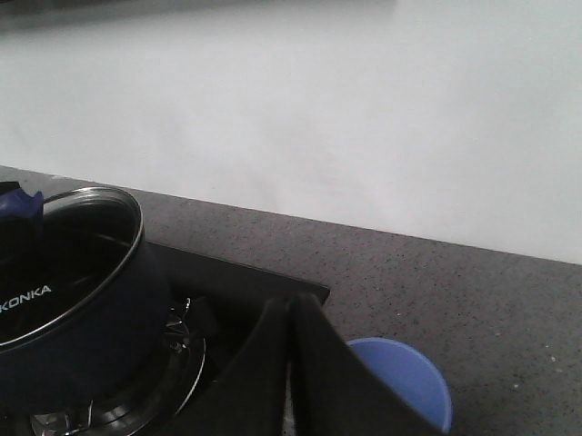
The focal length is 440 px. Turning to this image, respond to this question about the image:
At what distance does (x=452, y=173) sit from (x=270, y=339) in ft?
1.247

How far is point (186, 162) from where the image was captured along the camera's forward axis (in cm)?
62.6

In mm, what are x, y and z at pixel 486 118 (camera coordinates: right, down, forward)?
(166, -78, 387)

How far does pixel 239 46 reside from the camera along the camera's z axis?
47.4cm

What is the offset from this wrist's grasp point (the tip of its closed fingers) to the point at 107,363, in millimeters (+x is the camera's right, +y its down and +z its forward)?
(-140, 84, 217)

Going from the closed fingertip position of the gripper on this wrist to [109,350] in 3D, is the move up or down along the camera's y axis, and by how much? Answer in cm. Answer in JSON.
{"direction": "down", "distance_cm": 7.2}

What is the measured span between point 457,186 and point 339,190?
135mm

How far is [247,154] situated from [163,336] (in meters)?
0.243

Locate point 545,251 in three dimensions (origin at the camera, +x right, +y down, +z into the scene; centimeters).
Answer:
(24.3, 4.1, 43.5)

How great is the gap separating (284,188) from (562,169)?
0.995 feet

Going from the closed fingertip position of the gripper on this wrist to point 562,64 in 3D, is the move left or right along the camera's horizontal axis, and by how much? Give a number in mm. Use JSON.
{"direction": "right", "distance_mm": 201}

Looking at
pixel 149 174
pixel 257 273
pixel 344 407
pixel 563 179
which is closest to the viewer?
pixel 344 407

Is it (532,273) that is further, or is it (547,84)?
(532,273)

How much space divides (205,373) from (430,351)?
0.203 metres

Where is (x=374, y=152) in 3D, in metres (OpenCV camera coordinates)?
(0.083, -0.059, 0.462)

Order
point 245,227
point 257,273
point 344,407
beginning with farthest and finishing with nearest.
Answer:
1. point 245,227
2. point 257,273
3. point 344,407

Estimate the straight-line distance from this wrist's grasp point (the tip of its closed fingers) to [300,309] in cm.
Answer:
1.7

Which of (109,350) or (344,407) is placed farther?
(109,350)

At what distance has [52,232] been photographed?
16.48 inches

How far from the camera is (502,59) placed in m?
0.361

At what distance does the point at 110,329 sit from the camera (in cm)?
32.4

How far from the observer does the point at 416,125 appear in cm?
42.4

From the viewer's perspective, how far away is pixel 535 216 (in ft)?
1.363

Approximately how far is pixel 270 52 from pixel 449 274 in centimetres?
29.0

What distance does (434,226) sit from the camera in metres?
0.484

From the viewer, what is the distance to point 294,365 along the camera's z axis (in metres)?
0.096

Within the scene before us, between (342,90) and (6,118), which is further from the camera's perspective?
(6,118)
